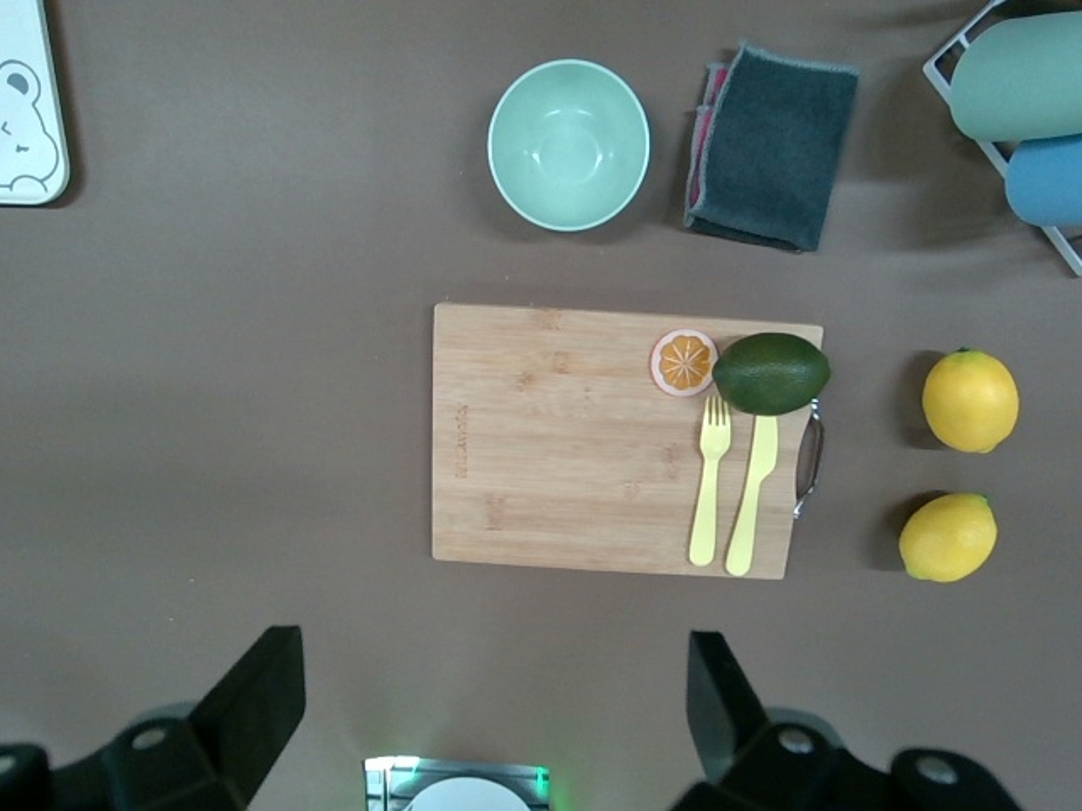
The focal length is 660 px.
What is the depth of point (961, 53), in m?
0.501
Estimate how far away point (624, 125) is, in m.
0.491
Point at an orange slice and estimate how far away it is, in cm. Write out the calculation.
Location: (685, 355)
Opposite edges: (684, 330), (684, 396)
Apparent size = 396 - 330 = 66 px
Actual size ≈ 5.6 cm
Distance from the camera = focal length × actual size / apparent size = 660 × 5.6 / 66 = 56.0 cm
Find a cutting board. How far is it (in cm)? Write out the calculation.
Location: (568, 463)
Opposite edges: (614, 569), (629, 314)
Apparent size = √((629 - 614)² + (569 - 314)²) = 255 px
Actual size ≈ 23.5 cm
Distance from the camera = focal length × actual size / apparent size = 660 × 23.5 / 255 = 60.8 cm
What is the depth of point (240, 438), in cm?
60.1
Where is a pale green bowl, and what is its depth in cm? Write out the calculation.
Location: (568, 134)
Opposite edges: (568, 59), (568, 230)
Apparent size = 230 - 59 = 171 px
Actual size ≈ 12.0 cm
Distance from the camera = focal length × actual size / apparent size = 660 × 12.0 / 171 = 46.3 cm
